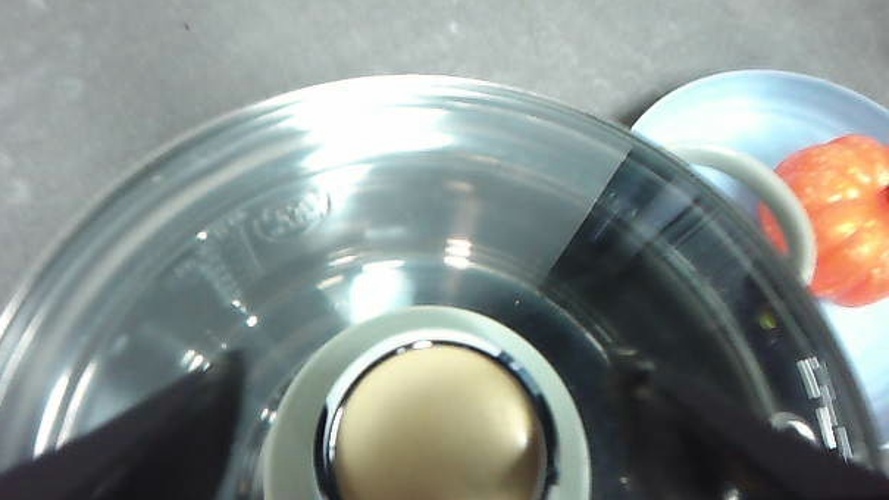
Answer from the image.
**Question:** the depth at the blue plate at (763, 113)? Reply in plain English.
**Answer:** As far as I can tell, the blue plate is 38.4 cm from the camera.

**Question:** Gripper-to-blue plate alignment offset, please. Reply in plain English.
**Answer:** Lining the jaws up with the blue plate requires a translation of 19.1 cm right and 0.1 cm up.

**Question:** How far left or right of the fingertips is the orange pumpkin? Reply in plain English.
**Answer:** The side offset from the fingertips to the orange pumpkin works out to 19.3 cm right.

